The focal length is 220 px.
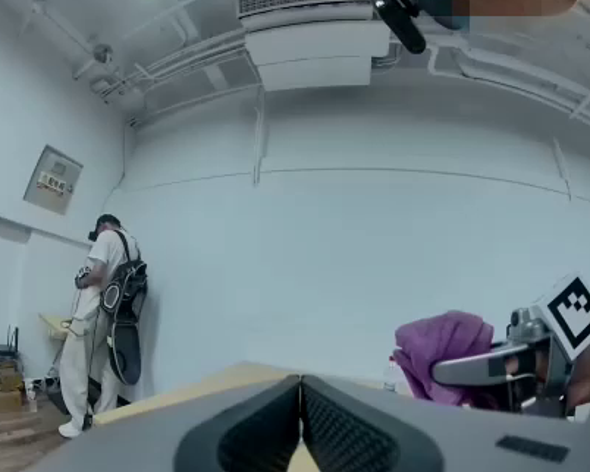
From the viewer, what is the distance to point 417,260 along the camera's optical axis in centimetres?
123.3

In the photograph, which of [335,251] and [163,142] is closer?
[335,251]

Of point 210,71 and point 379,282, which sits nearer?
point 379,282

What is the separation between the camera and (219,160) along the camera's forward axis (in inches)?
75.98

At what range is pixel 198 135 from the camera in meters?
2.136

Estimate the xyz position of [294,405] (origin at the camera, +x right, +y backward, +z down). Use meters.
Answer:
(0.000, -0.086, 0.080)

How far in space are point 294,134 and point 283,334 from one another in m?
1.540

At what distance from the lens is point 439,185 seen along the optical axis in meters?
1.331

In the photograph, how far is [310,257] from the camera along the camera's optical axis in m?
1.422

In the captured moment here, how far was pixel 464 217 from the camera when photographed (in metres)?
1.225

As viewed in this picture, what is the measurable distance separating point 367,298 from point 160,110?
9.935 ft

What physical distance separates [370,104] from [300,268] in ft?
4.721

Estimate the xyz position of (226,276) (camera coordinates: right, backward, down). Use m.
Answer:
(-0.498, -1.549, 0.288)

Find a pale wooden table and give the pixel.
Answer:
(210, 389)

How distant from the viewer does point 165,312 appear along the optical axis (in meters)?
1.595

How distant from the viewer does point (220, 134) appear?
203.4cm

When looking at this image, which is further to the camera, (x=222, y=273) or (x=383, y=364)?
(x=222, y=273)

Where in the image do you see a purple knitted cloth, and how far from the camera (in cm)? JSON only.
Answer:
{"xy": [445, 342], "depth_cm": 19.0}

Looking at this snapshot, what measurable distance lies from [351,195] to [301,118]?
863 millimetres
